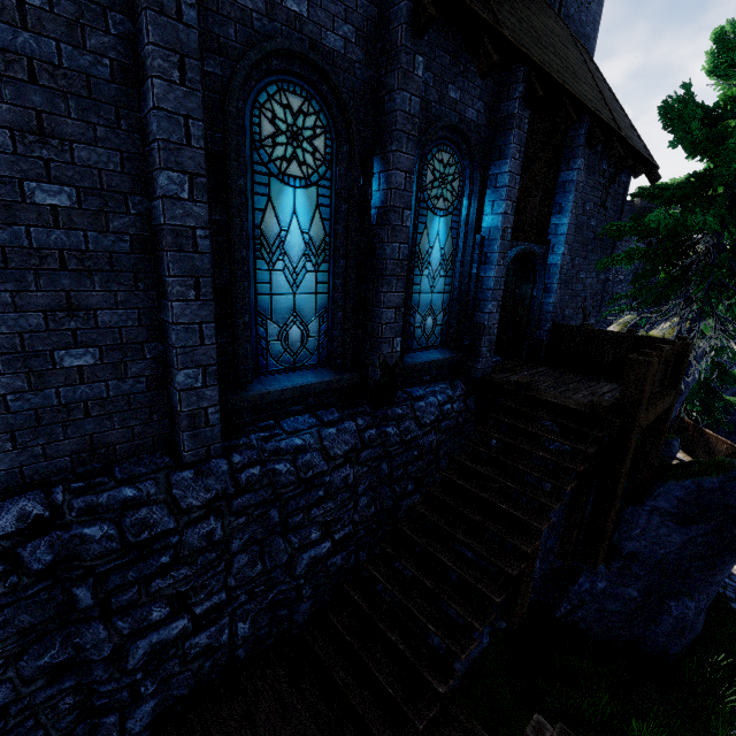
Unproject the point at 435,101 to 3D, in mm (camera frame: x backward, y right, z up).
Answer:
(-5926, 1083, 4287)

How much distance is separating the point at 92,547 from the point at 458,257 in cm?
706

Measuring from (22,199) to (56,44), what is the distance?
4.34ft

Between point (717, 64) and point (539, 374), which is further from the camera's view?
point (717, 64)

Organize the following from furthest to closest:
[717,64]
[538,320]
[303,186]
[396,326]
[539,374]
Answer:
[717,64] → [538,320] → [539,374] → [396,326] → [303,186]

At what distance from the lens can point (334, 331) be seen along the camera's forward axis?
573 cm

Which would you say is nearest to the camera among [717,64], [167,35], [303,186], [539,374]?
[167,35]

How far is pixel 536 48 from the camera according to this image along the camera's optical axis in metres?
6.99

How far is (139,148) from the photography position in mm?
3619

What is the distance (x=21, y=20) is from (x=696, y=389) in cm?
2849

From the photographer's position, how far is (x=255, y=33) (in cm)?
404

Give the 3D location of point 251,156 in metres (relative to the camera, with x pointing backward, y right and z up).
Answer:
(-4.38, -1.39, 2.51)

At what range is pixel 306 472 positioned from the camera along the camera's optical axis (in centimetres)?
523

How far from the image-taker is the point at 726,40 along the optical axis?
30.6 ft

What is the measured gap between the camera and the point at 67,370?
3664mm

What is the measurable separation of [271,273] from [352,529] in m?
4.14

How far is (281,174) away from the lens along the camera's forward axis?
15.3ft

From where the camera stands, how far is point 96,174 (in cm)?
345

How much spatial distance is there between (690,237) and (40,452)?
45.7ft

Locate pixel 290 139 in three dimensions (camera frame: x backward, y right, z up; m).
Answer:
(-4.63, -0.98, 2.87)

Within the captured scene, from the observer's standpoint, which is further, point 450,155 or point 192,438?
point 450,155

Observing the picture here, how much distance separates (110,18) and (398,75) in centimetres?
323

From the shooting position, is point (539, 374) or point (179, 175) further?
point (539, 374)
